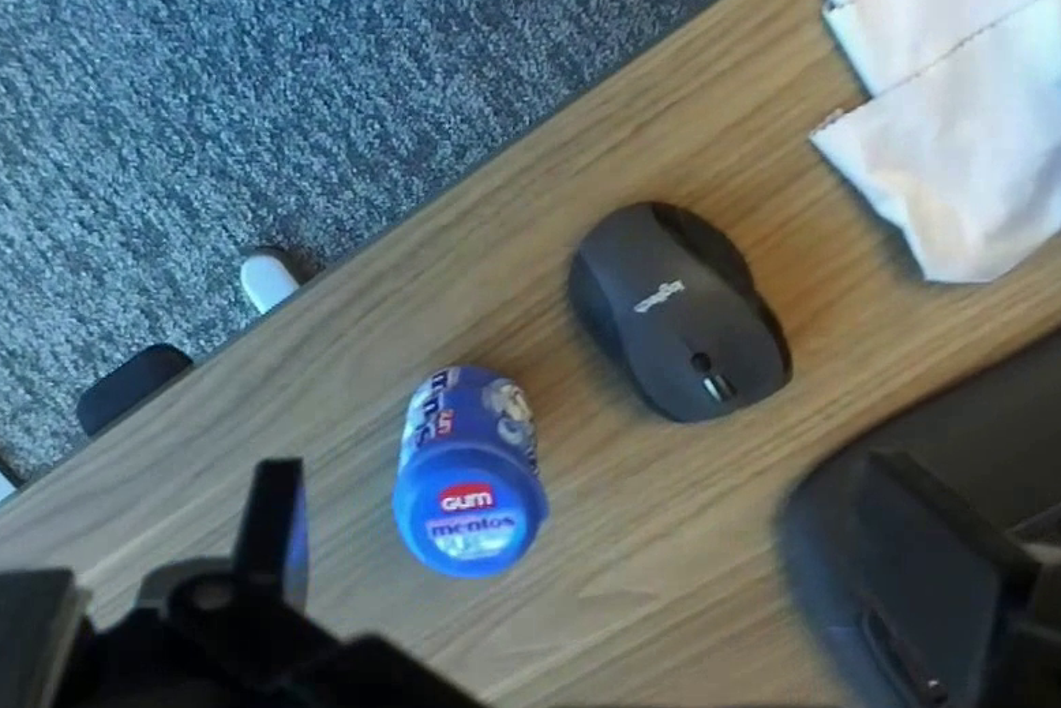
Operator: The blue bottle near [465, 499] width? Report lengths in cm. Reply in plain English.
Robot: roughly 5.3cm
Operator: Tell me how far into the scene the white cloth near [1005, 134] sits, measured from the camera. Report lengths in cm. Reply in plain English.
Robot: Maybe 38.7cm.
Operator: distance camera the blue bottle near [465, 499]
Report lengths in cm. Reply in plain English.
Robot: 36.6cm from the camera.
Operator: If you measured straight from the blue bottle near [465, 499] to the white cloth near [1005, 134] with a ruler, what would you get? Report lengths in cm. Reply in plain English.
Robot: Around 25.3cm.
